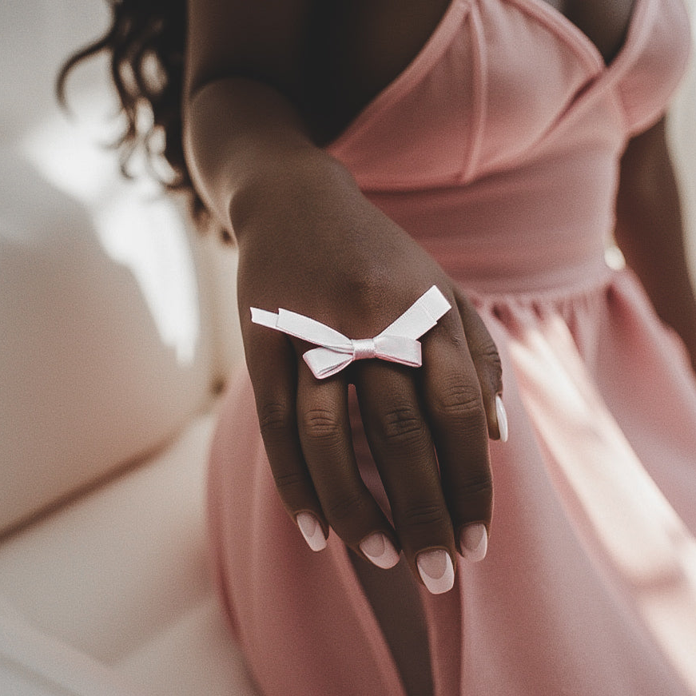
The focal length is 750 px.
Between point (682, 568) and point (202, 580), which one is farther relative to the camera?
point (202, 580)

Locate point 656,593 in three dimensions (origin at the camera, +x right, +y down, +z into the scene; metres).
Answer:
(0.22, 0.17, 0.53)

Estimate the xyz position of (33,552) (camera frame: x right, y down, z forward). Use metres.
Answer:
(-0.31, 0.20, 0.75)

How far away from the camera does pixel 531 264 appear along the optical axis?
0.65 metres

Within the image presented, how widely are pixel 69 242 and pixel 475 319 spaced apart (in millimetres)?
508

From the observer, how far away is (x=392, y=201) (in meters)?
0.62

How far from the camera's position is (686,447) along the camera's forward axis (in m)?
0.69

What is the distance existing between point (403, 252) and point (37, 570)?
54 centimetres

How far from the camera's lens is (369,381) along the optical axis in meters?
0.35

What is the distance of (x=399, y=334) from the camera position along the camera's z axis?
0.36 m

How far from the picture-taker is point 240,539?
601 mm

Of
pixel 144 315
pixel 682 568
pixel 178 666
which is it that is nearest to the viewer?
pixel 682 568

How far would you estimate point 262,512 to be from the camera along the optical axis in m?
0.52

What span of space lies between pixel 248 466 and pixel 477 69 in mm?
340

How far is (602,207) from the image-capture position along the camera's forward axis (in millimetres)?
693

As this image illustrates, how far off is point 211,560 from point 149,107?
0.49 meters

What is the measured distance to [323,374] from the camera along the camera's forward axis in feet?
1.14

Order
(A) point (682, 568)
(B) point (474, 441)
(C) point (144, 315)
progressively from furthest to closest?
(C) point (144, 315)
(A) point (682, 568)
(B) point (474, 441)

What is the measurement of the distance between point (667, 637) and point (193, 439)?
0.61 metres

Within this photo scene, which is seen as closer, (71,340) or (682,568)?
(682,568)

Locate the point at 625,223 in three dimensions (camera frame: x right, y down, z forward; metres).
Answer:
(0.31, -0.14, 0.84)

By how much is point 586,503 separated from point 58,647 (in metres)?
0.39

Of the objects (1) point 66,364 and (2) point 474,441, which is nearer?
(2) point 474,441
